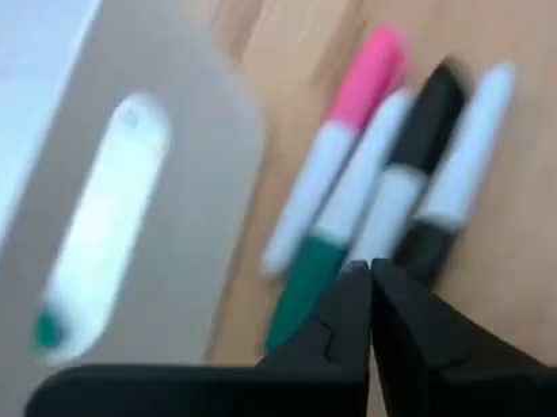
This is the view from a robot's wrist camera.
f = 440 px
**I want to know how far the spot at (263, 192) is from the camera.**
Approximately 6.3 inches.

**At what distance from the camera does the spot at (464, 111) appear?**
The camera is 5.2 inches from the spot at (464, 111).

**For my depth test, please say which of the spot at (339, 41) and the spot at (171, 92) is the farther object.**
That would be the spot at (339, 41).

**From the camera, how far is the spot at (315, 248)?**
Estimated at 5.2 inches.

**What depth does the camera see the spot at (377, 215) at?**
Its depth is about 5.1 inches.

